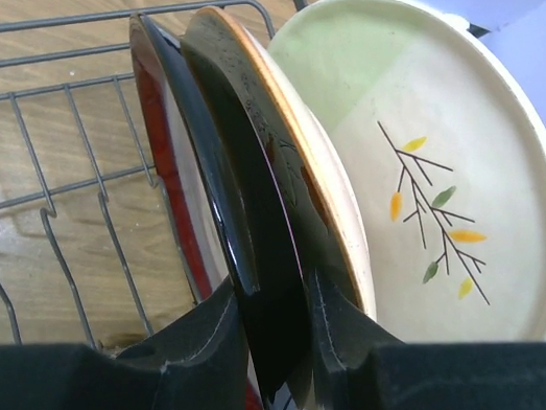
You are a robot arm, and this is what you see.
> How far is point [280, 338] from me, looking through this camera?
About 11.6 centimeters
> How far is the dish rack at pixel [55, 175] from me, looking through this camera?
About 27.9 centimeters
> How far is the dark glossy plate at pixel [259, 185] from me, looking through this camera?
About 11.7 centimeters
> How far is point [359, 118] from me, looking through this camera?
About 19.2 centimeters
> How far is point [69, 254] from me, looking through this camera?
About 27.7 centimeters
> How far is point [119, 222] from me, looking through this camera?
About 29.0 centimeters
